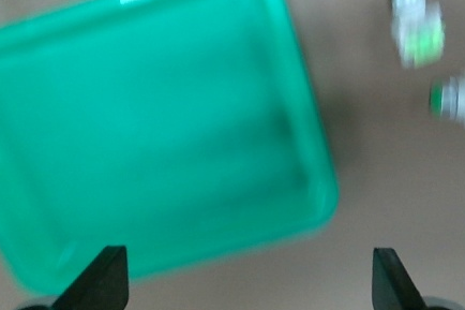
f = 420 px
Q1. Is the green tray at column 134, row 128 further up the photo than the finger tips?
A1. Yes.

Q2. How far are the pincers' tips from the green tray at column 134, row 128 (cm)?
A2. Close to 26.6 centimeters.

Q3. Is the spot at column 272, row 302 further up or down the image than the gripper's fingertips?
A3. In the image, the spot at column 272, row 302 appears further down.

